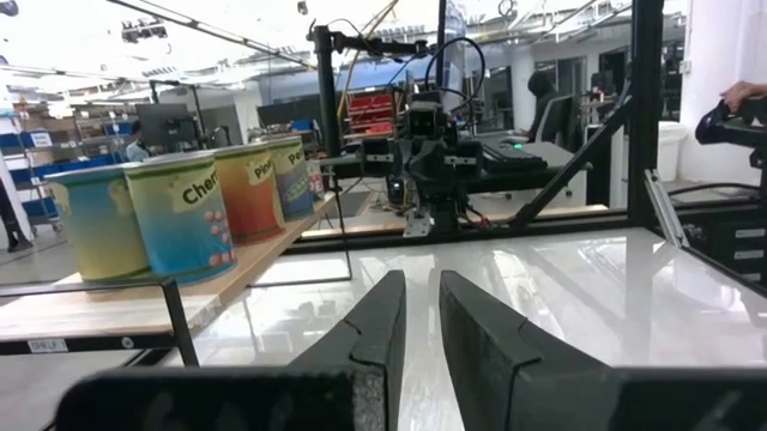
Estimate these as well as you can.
Prompt: Depth reading at the small can at (174, 186) (centimeters)? Just the number.
Response: 28.5

